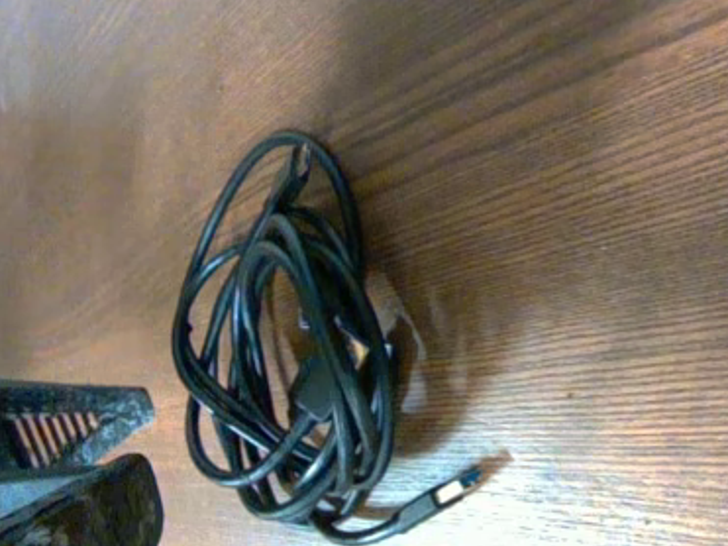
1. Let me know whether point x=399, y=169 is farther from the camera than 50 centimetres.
no
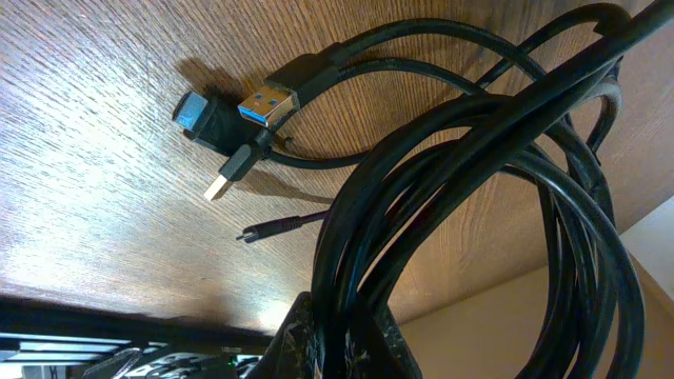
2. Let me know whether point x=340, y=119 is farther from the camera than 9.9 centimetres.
yes
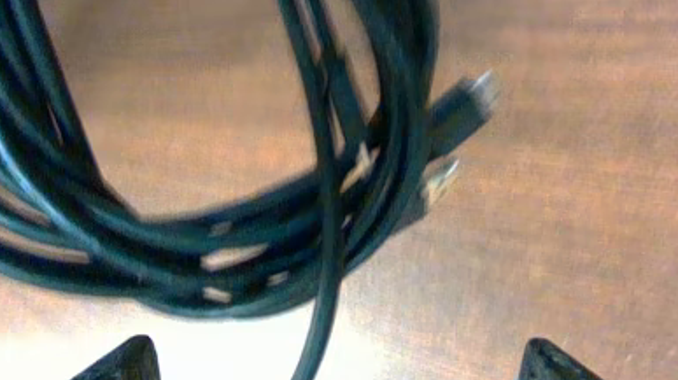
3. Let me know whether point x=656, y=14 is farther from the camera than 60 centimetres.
no
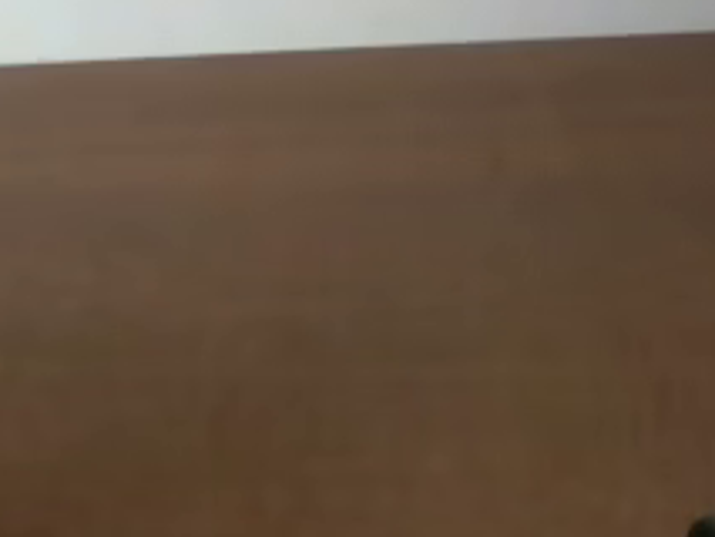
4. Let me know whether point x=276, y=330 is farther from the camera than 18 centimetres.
yes
